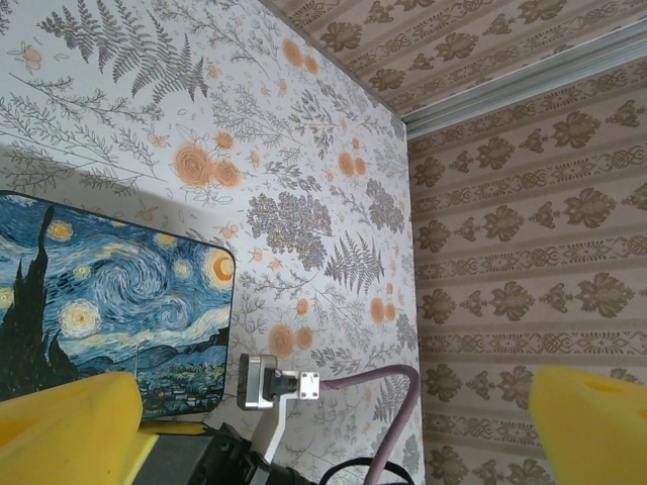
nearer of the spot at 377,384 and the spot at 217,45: the spot at 217,45
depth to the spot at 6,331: 8.3 in
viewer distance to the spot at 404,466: 24.5 in
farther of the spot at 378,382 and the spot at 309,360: the spot at 378,382
